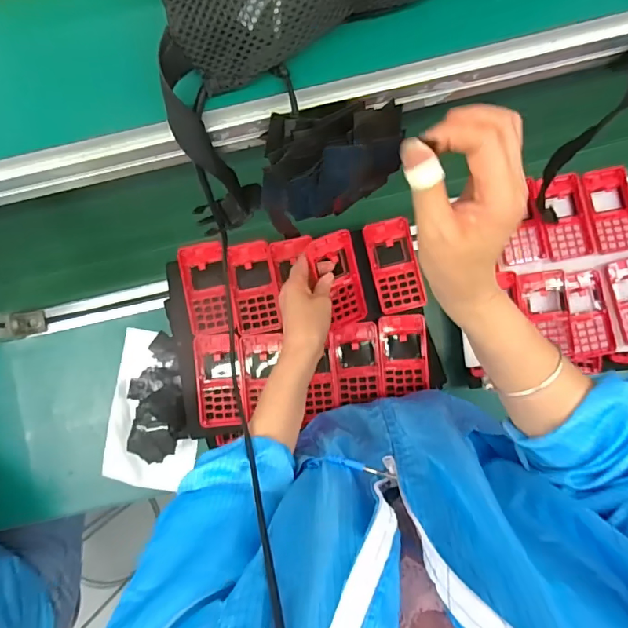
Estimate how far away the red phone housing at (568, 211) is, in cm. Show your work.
Endpoints: (556, 176), (573, 258)
Actual span ≈ 12.2 cm
Span in pixels = √((573 - 556)² + (258 - 176)²) = 84 px
Focal length ≈ 480 px
Distance = focal length · actual span / span in pixels = 480 · 12.2 / 84 = 69.7 cm
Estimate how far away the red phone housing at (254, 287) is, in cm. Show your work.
Endpoints: (250, 242), (259, 333)
Actual span ≈ 12.5 cm
Span in pixels = √((259 - 250)² + (333 - 242)²) = 91 px
Distance = focal length · actual span / span in pixels = 480 · 12.5 / 91 = 65.9 cm
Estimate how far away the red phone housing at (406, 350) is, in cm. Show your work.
Endpoints: (401, 314), (408, 393)
Actual span ≈ 10.6 cm
Span in pixels = √((408 - 401)² + (393 - 314)²) = 79 px
Distance = focal length · actual span / span in pixels = 480 · 10.6 / 79 = 64.4 cm
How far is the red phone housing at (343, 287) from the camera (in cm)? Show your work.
Endpoints: (324, 235), (354, 322)
Actual span ≈ 12.0 cm
Span in pixels = √((354 - 324)² + (322 - 235)²) = 92 px
Distance = focal length · actual span / span in pixels = 480 · 12.0 / 92 = 62.6 cm
